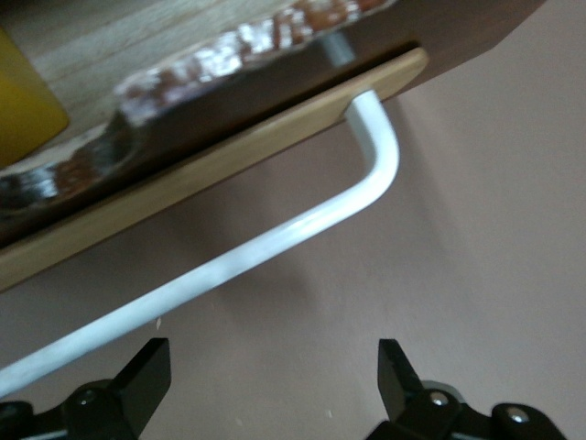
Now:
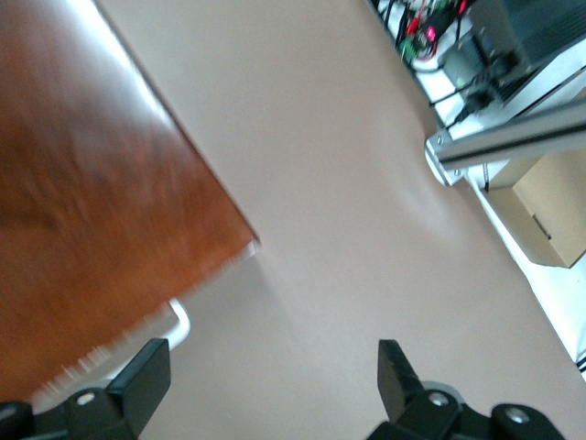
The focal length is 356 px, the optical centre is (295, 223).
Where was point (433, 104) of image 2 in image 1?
out of view
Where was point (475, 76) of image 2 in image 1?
out of view
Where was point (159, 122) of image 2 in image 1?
out of view
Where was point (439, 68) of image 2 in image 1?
out of view
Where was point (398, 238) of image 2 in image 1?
out of view
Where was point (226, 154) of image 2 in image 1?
out of view
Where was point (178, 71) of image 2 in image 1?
out of view
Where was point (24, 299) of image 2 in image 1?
out of view
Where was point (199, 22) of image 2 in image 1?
out of view
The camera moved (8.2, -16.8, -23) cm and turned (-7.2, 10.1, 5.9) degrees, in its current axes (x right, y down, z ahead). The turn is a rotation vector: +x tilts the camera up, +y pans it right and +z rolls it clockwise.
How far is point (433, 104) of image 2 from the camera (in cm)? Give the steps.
Same point in image 1: out of view, so can't triangulate
Depth ≈ 55.2 cm
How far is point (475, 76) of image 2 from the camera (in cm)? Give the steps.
Same point in image 1: out of view, so can't triangulate
Depth ≈ 52.3 cm
